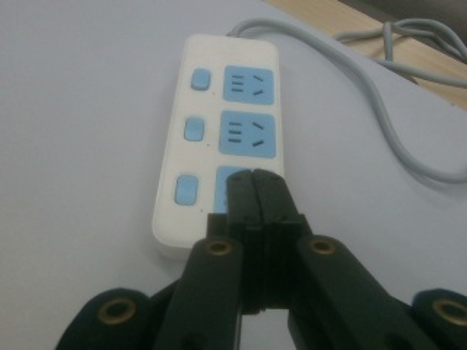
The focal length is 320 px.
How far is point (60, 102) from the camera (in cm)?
23.4
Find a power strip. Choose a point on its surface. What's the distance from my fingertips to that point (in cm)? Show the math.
Where the fingertips would meet: pixel (249, 193), depth ≈ 11.2 cm
Power strip: pixel (225, 126), depth ≈ 19.9 cm
Ahead = object depth − fingertip depth = 19.9 − 11.2 = 8.7 cm
Right of the fingertips ≈ -0.8 cm
Down from the fingertips ≈ -3.7 cm
Total distance = √(ahead² + right² + down²) = √(8.7² + (-0.8)² + (-3.7)²) = 9.5 cm
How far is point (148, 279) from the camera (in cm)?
17.8
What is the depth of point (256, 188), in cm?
10.5
